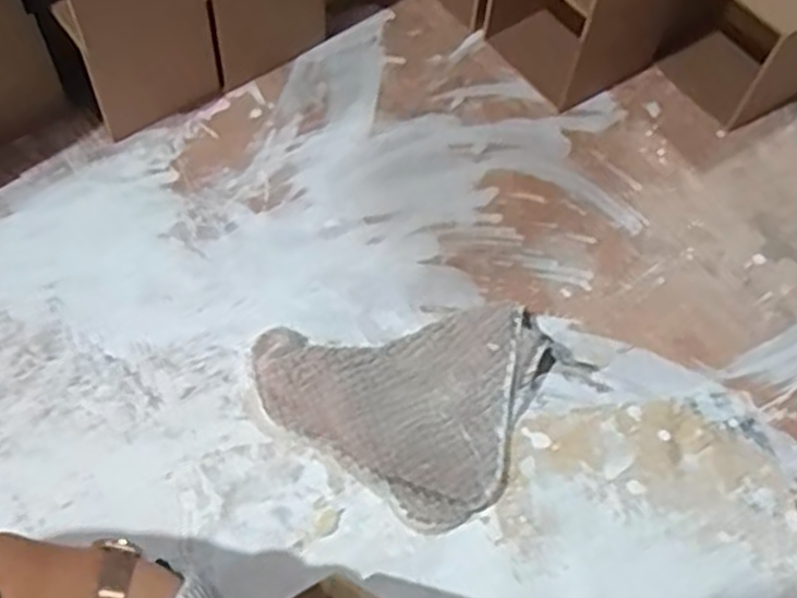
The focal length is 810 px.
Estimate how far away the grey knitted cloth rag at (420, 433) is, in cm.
55.0
